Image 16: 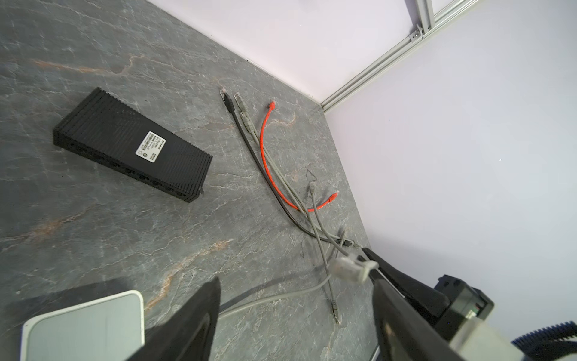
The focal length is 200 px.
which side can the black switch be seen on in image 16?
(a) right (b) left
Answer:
b
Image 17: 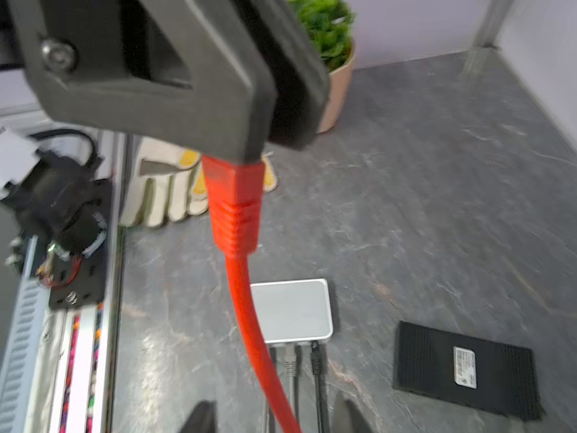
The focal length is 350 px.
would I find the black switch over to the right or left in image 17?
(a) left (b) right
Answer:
b
